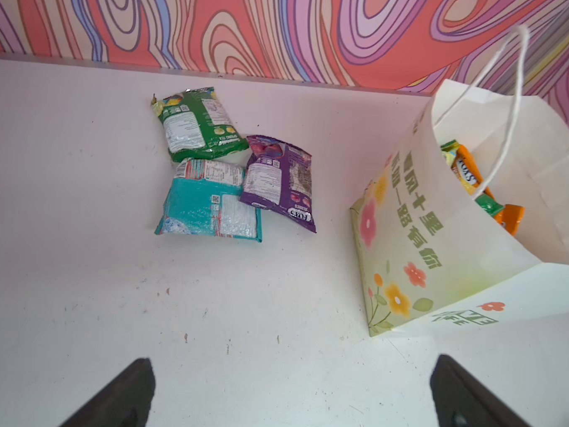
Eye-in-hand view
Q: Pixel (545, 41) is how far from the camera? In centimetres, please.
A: Around 67.4 cm.
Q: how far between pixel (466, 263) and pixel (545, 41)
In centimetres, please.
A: Around 76.7 cm.
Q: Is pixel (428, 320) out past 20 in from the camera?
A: No.
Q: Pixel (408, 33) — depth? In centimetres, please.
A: Around 62.3 cm.
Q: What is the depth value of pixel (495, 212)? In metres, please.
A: Around 0.308 m.
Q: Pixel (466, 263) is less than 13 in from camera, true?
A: Yes.
